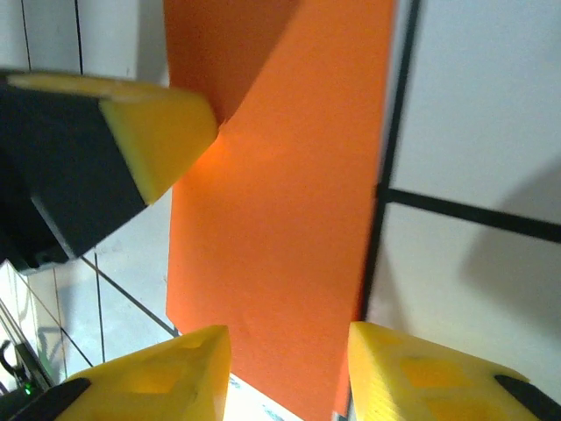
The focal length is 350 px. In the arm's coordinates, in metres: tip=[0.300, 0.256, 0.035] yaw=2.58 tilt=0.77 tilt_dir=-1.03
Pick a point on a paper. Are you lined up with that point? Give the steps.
Paper: pixel (280, 219)
Spot straight below the gripper: (336, 312)
Gap right in the picture ≈ -0.022 m
Gap up in the picture ≈ 0.029 m
Picture right, in the arm's axes = (cos(yaw), sin(yaw)) = (cos(2.58), sin(2.58)) = (-0.846, 0.533)
Picture up, in the arm's axes = (-sin(yaw), cos(yaw)) = (-0.533, -0.846)
Move = gap right × picture right + gap up × picture up = -0.022 × (-0.846, 0.533) + 0.029 × (-0.533, -0.846) = (0.003, -0.036) m
Goal = tip + move = (0.300, 0.256) + (0.003, -0.036) = (0.303, 0.220) m
Length of the move = √(0.003² + (-0.036)²) = 0.036 m
Lined up (within 0.02 m)? 0.036 ≥ 0.02, so no
